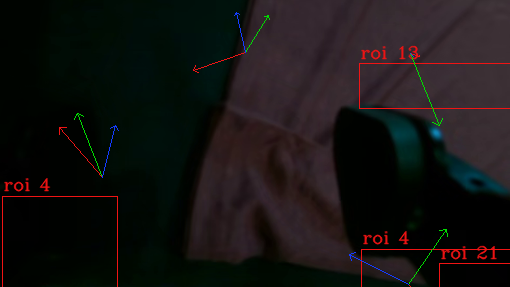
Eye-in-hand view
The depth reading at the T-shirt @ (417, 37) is 29.1 centimeters.
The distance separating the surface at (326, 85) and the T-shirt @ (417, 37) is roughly 10.5 centimeters.
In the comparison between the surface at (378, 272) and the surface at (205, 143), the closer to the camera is the surface at (205, 143).
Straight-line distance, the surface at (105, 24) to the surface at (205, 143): 8.1 centimeters.
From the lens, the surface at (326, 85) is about 24.1 centimeters away.
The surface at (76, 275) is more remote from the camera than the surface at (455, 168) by 9.8 centimeters.
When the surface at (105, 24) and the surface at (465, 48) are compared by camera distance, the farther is the surface at (465, 48).
